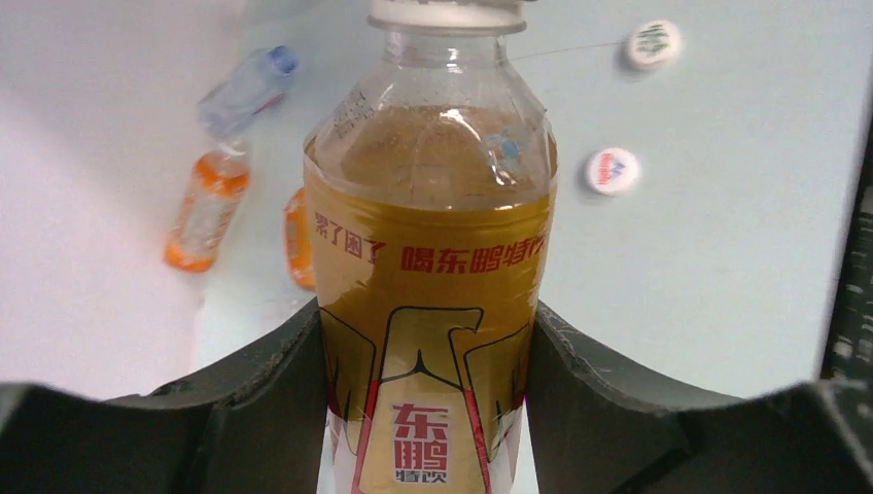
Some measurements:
<question>Would placing the orange bottle at (x=222, y=172) require more free space than placing the white cap at (x=614, y=165)? Format: JSON</question>
<answer>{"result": "yes"}</answer>
<question>Which one, the white cap at (x=614, y=165) or the orange bottle at (x=222, y=172), is not the rightmost of the two? Format: JSON</question>
<answer>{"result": "the orange bottle"}</answer>
<question>Suppose a leash fixed at the camera lets a toy go as far as the white cap at (x=614, y=165) at most. Could the toy get to the orange bottle at (x=222, y=172)? Format: JSON</question>
<answer>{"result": "no"}</answer>
<question>In this frame rotated by 180 degrees, is the orange bottle at (x=222, y=172) to the left or right of the white cap at (x=614, y=165)? Format: JSON</question>
<answer>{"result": "right"}</answer>
<question>Suppose a gap were cut just big enough for the orange bottle at (x=222, y=172) to drop through. Could the white cap at (x=614, y=165) be dropped through it? Format: JSON</question>
<answer>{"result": "yes"}</answer>
